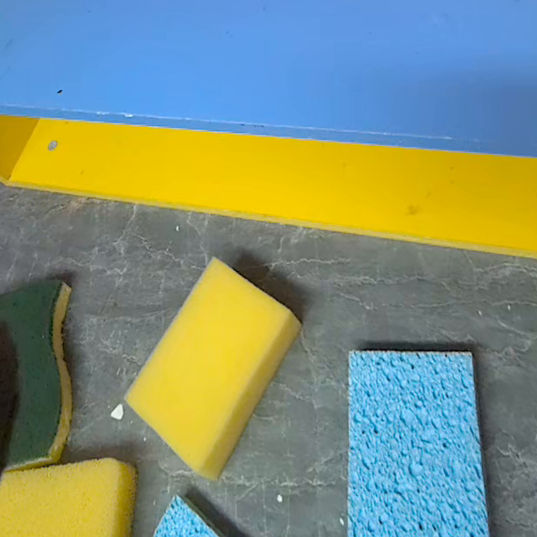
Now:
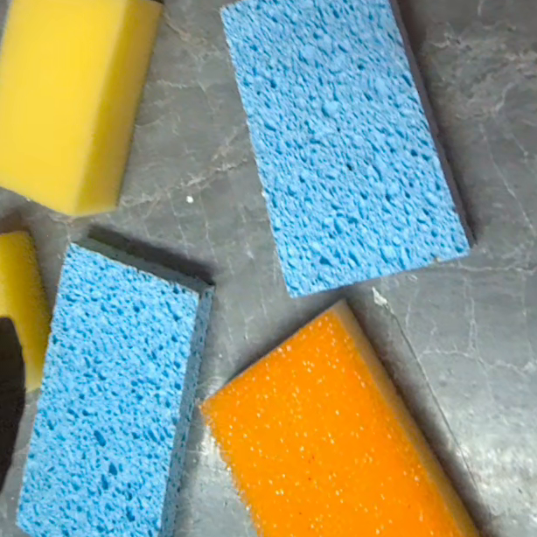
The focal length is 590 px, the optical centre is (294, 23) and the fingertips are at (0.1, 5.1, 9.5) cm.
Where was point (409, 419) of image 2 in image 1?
out of view
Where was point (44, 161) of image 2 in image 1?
[187, 417]
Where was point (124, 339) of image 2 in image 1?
out of view
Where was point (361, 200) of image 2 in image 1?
out of view
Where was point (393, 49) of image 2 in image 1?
[471, 442]
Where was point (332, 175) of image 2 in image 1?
[405, 527]
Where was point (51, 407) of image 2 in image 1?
out of view
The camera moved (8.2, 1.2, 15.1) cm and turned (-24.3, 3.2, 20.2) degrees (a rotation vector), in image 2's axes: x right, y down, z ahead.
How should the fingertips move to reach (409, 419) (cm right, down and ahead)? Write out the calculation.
Same point in image 1: out of view, so can't triangulate
Depth by eye ≈ 22.0 cm
Right of the camera ≈ 4.3 cm
Down from the camera ≈ 13.8 cm
Offset = (right, down, depth) - fingertips = (4.3, 13.8, 22.0) - (0.1, 5.1, 9.5) = (4.2, 8.7, 12.5) cm
Between the fingers? no
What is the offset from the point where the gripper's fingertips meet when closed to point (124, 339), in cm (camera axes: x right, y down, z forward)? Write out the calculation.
Same point in image 1: out of view, so can't triangulate
Depth by eye ≈ 26.5 cm
Right of the camera ≈ -7.6 cm
Down from the camera ≈ 13.2 cm
Offset = (right, down, depth) - fingertips = (-7.6, 13.2, 26.5) - (0.1, 5.1, 9.5) = (-7.7, 8.1, 17.0) cm
Between the fingers? no
